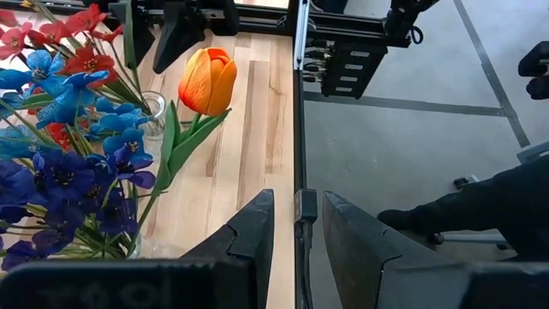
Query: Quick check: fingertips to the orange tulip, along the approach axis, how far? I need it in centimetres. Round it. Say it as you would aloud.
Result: Eight centimetres
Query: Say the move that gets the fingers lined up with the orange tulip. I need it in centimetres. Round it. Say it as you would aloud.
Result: Five centimetres to the left / four centimetres up
